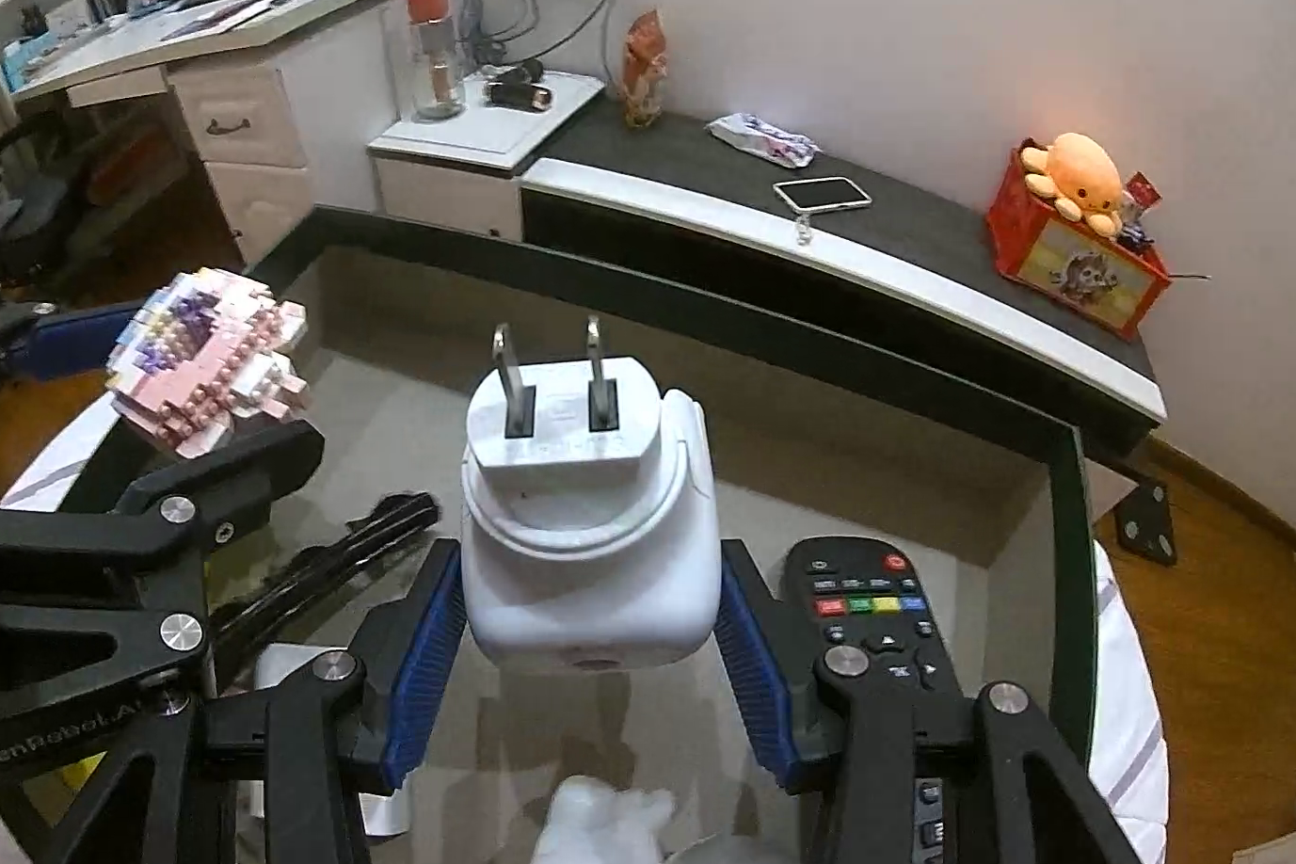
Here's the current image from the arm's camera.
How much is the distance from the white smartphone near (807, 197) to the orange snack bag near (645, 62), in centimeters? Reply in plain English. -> Straight-line distance, the white smartphone near (807, 197) to the orange snack bag near (645, 62): 36.3cm.
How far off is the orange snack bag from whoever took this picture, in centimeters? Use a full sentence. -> The distance between the camera and the orange snack bag comes out to 87.5cm.
